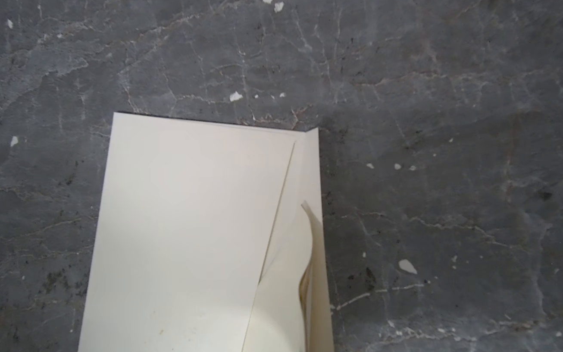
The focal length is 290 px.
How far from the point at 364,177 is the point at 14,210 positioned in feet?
0.66

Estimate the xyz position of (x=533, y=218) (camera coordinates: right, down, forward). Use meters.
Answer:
(0.119, 0.019, 0.126)

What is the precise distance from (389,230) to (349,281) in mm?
31

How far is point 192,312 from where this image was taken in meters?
0.15

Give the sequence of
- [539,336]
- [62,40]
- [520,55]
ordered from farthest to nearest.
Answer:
[62,40] → [520,55] → [539,336]

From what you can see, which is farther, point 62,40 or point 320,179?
point 62,40

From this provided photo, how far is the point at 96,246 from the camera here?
168 millimetres

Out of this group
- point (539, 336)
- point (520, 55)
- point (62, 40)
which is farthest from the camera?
point (62, 40)

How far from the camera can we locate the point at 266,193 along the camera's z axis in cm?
15.3

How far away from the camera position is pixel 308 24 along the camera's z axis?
0.538 feet

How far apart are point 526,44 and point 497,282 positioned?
0.11 metres

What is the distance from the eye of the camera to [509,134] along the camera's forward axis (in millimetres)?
134

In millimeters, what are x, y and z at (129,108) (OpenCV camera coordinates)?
(-85, -35, 178)

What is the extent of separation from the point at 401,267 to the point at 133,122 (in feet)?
0.54

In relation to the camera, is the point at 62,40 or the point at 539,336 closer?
the point at 539,336

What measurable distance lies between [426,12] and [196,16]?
125mm

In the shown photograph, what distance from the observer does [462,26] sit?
14.7cm

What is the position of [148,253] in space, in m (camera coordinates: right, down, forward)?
(-0.071, 0.040, 0.161)

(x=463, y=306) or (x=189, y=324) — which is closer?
(x=463, y=306)

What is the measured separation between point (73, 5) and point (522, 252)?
0.28 meters

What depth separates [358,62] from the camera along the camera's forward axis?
155 mm

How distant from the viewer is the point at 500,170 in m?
0.13

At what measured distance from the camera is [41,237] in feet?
0.58
